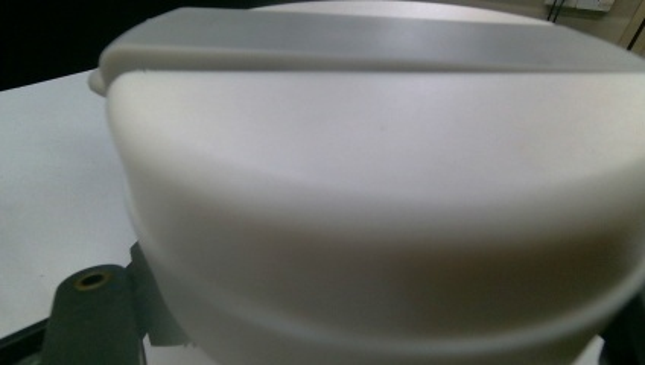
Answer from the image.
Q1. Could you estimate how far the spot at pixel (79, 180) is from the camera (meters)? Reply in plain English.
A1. Seen from the camera, the spot at pixel (79, 180) lies at a depth of 0.211 metres.

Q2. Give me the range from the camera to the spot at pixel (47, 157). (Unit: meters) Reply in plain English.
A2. The spot at pixel (47, 157) appears at a camera distance of 0.230 metres.

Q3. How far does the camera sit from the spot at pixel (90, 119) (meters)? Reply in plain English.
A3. The spot at pixel (90, 119) is at a depth of 0.276 metres.

